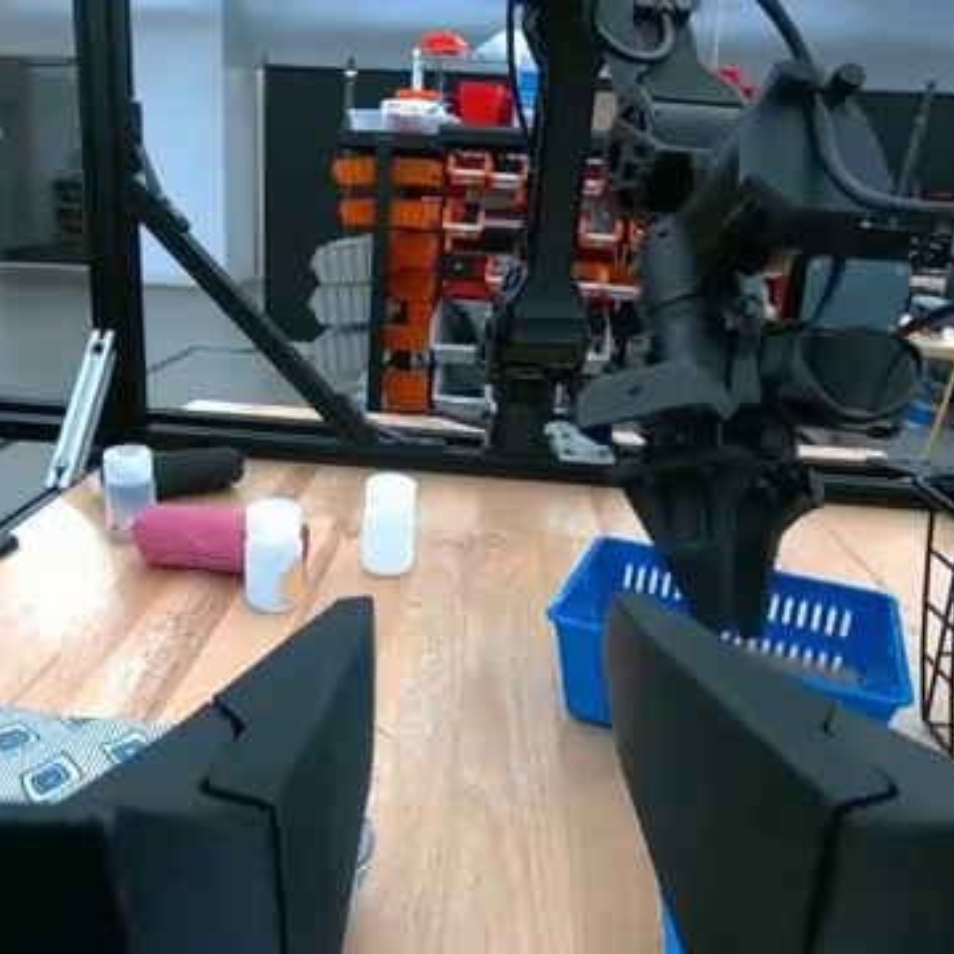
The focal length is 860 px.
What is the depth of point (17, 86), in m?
4.516
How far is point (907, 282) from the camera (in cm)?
208.5
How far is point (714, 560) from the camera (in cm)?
36.7
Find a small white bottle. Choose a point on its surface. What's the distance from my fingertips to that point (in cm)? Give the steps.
Where the fingertips would meet: at (493, 628), depth ≈ 10.9 cm
Small white bottle: at (125, 465), depth ≈ 60.1 cm
Ahead = object depth - fingertip depth = 60.1 - 10.9 = 49.2 cm
Right of the fingertips ≈ -21.1 cm
Down from the fingertips ≈ -3.1 cm
Total distance = sqrt(ahead^2 + right^2 + down^2) = sqrt(49.2^2 + (-21.1)^2 + (-3.1)^2) = 53.6 cm
